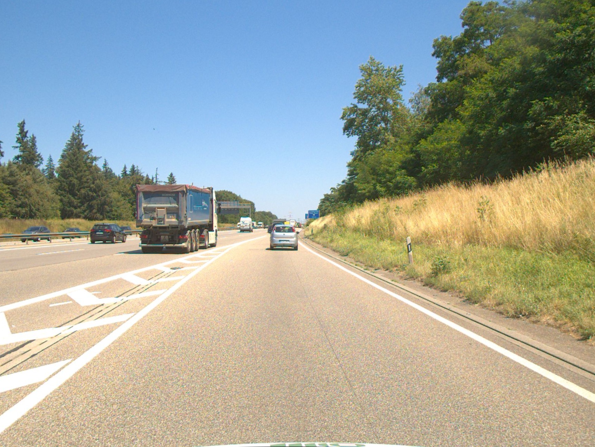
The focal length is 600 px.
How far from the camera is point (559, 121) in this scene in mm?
25551

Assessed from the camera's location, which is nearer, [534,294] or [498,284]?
[534,294]

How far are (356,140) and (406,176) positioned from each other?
20620 mm

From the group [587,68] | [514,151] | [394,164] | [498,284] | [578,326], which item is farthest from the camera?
[394,164]

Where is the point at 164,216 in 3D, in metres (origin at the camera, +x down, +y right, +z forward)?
(-0.30, -6.32, 28.53)

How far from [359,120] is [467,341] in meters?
57.7

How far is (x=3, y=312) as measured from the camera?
9.80 meters

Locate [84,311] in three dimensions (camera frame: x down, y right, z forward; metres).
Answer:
(1.41, -3.58, 10.02)

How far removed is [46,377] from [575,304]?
6.91 meters

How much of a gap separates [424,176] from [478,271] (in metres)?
30.6

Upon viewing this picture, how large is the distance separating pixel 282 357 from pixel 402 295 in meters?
6.13

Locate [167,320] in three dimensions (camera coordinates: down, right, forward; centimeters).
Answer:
(142, -200, 917)

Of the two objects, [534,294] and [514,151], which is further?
[514,151]

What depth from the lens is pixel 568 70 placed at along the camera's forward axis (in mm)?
25833

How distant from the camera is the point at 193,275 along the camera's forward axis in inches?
644

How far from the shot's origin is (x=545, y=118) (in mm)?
25835

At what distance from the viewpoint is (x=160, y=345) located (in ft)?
24.1

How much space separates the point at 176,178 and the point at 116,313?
19308 millimetres

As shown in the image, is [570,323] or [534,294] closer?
[570,323]

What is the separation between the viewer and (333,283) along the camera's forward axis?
14878 mm

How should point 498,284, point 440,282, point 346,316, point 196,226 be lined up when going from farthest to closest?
point 196,226
point 440,282
point 498,284
point 346,316

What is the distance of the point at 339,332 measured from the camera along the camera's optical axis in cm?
834

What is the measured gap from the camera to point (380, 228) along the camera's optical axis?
3052 cm
